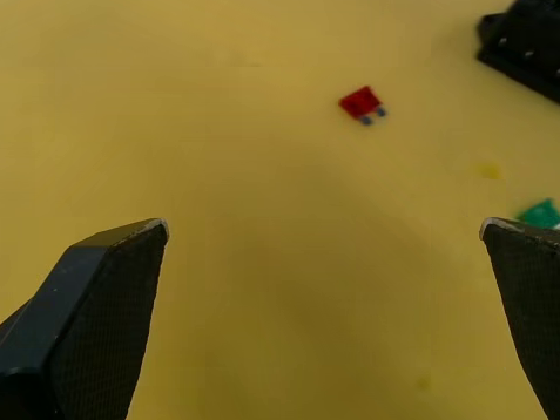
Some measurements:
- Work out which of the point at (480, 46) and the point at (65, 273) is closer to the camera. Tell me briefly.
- The point at (65, 273) is in front.
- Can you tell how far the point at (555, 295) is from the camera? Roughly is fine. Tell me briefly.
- It's 77 millimeters away.
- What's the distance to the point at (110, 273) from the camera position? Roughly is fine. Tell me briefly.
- 72 millimeters or so.
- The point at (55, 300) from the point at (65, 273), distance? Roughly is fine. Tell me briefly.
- I'd say 6 millimeters.
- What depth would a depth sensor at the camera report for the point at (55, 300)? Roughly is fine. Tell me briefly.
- I'd say 64 millimeters.
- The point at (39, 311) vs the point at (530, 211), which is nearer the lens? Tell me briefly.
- Closer: the point at (39, 311)
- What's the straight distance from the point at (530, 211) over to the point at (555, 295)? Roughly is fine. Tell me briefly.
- That's roughly 143 millimeters.
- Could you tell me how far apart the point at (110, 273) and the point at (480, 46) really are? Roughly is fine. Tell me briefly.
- Straight line: 248 millimeters.
